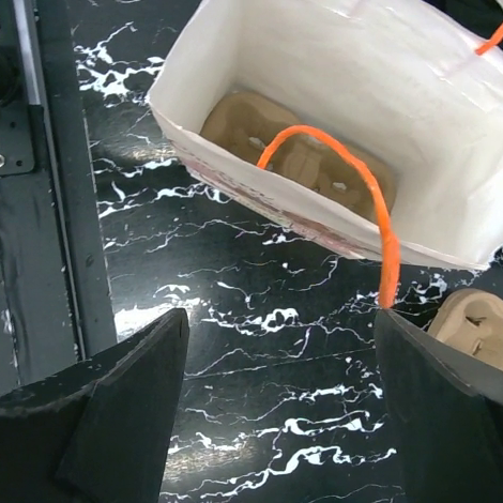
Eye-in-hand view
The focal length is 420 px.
Question: Which sideways direction, left or right, would bring the gripper nearer to the brown pulp cup carrier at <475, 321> as the camera sees it?
Answer: Right.

Question: Tapping the bag at <472, 102> on its left edge sends it which way, away from the centre or toward the centre of the image?
Answer: Away from the centre.

Question: Suppose the image is cut down the middle and the two halves trade places. Would the brown pulp cup carrier then sit in the right-hand half?
Answer: No.

